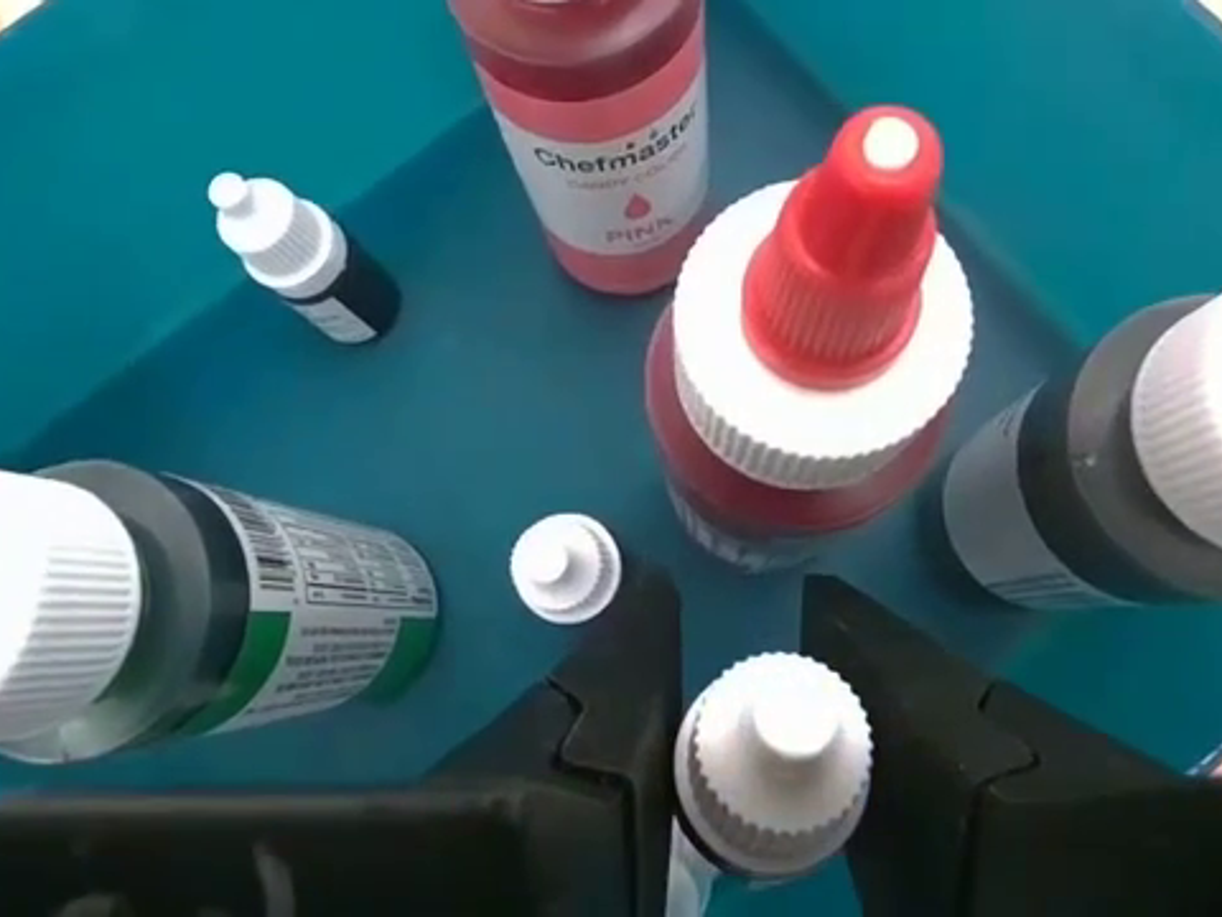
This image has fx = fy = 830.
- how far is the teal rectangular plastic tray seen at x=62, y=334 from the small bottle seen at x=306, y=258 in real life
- 0.060 meters
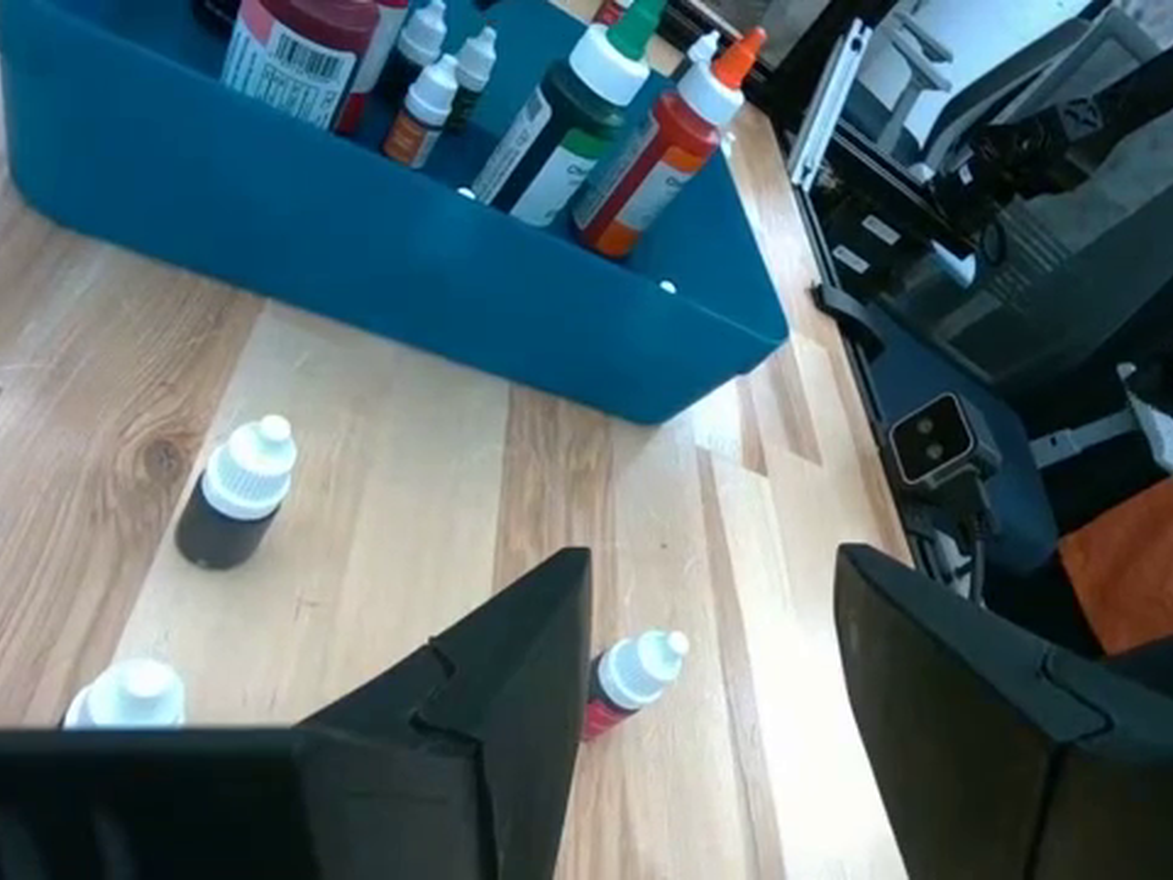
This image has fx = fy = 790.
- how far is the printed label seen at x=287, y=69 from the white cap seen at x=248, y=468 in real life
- 0.132 meters
